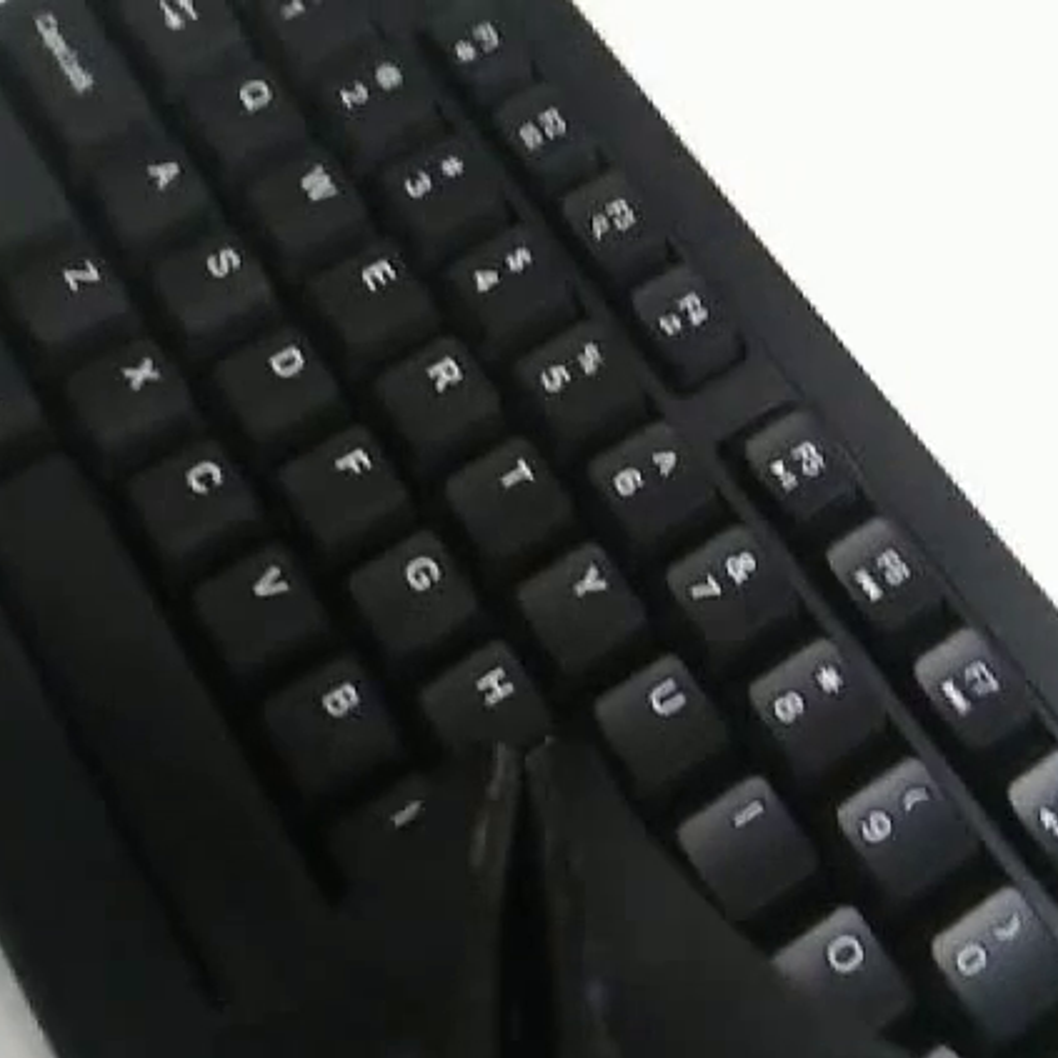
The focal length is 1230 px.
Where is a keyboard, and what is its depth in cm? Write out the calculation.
Location: (296, 401)
Edge pixels: (53, 1040), (868, 386)
Size in the image = √((868 - 53)² + (1040 - 386)²) = 1045 px
Real size ≈ 14.3 cm
Depth = focal length × real size / size in the image = 1230 × 14.3 / 1045 = 16.8 cm
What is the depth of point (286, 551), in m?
0.171
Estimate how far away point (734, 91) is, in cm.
22.1
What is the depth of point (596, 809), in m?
0.100
